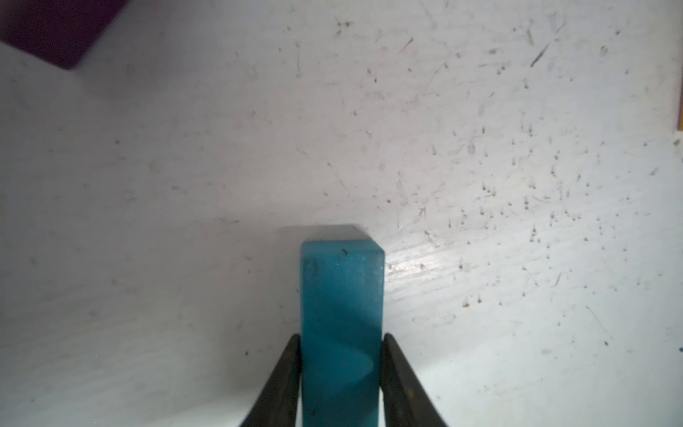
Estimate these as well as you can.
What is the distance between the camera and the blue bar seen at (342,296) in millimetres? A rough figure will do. It's 83 millimeters away.
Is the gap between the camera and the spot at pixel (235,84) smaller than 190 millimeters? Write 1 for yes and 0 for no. 1
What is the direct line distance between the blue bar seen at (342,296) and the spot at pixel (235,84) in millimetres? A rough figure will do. ~78 millimeters
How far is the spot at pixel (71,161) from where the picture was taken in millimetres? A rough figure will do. Looks like 79 millimeters.
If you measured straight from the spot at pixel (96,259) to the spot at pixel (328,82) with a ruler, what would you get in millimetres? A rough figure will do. Around 101 millimeters, point to point.
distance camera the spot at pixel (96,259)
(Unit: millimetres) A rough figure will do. About 84 millimeters.
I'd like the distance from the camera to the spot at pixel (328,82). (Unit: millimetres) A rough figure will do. It's 88 millimeters away.
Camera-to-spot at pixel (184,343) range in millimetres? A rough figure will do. The camera is 92 millimeters from the spot at pixel (184,343).
